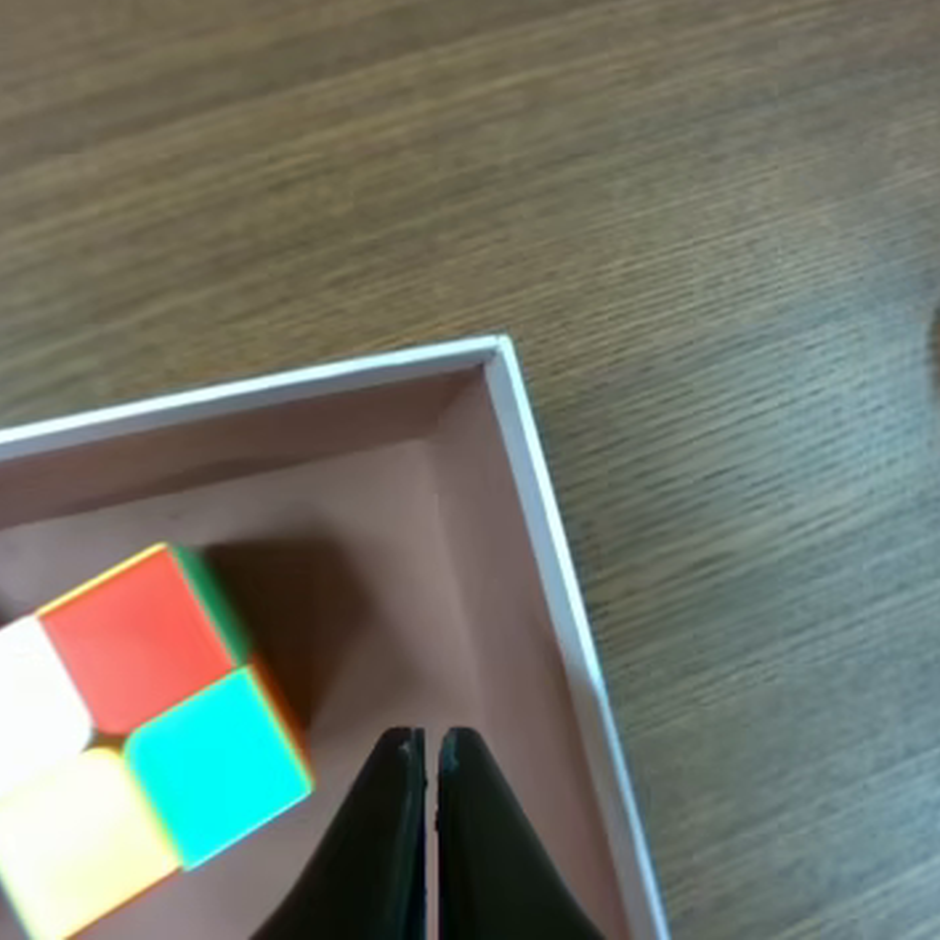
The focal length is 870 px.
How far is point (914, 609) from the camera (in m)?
0.218
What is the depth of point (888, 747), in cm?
21.3
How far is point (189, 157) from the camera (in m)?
0.207
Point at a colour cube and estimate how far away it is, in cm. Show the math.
Position in the image: (99, 723)
Opposite edges: (38, 610), (179, 869)
Apparent size = sqrt((179 - 38)^2 + (869 - 610)^2) = 295 px
Physical size ≈ 4.8 cm
Distance from the camera = focal length * physical size / apparent size = 870 * 4.8 / 295 = 14.2 cm
